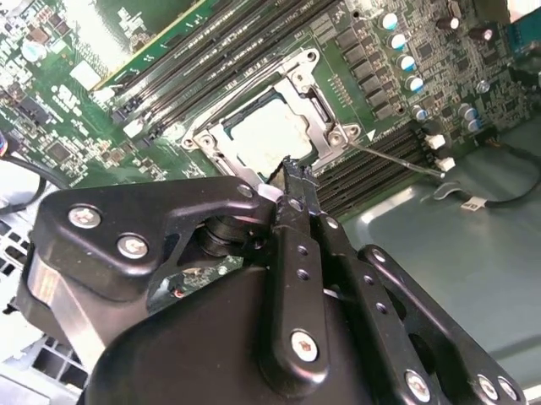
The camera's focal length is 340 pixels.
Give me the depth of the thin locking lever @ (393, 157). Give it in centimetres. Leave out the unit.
23
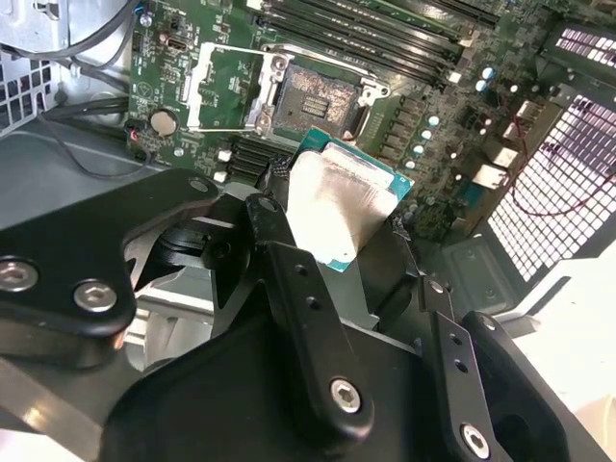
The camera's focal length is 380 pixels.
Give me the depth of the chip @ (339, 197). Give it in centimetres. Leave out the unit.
14
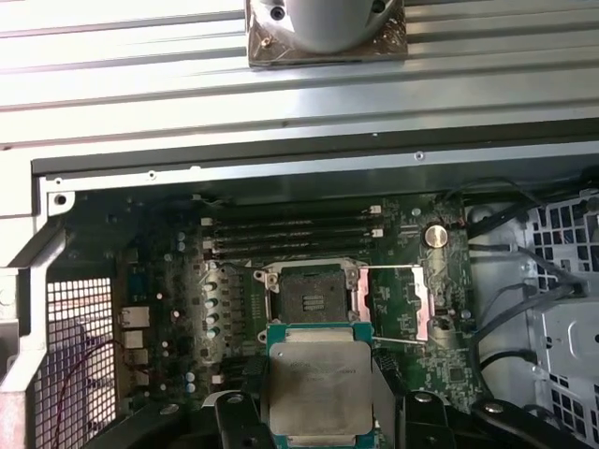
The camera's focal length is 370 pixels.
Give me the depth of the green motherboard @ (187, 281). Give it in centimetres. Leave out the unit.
34
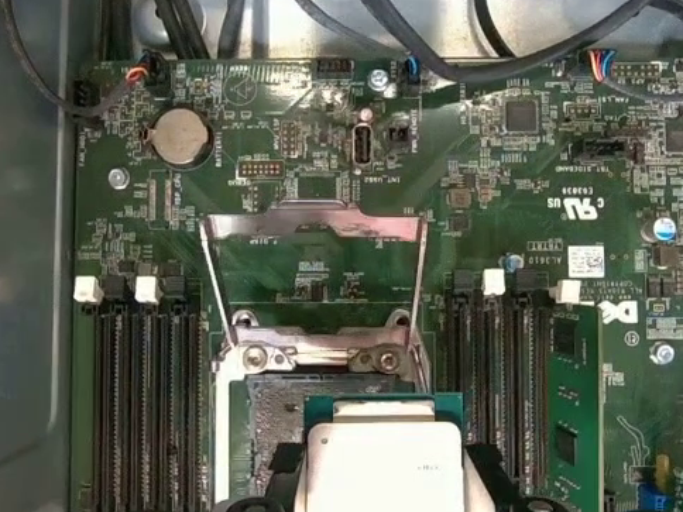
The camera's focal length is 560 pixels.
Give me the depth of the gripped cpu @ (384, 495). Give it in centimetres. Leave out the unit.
15
